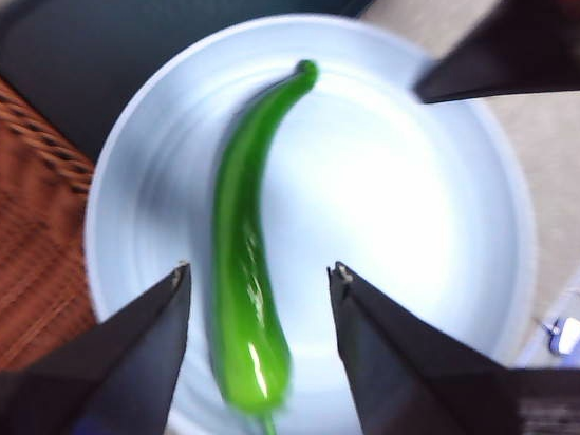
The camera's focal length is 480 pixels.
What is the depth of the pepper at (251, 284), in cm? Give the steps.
True span ≈ 14.5 cm
Opposite edges: (240, 410), (270, 88)
Span in the image = sqrt((270 - 240)^2 + (410 - 88)^2) = 323 px
Distance from the camera = focal length * true span / span in the image = 480 * 14.5 / 323 = 21.5 cm
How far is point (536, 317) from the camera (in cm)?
32.2
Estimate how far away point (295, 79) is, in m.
0.231
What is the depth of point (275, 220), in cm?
23.7
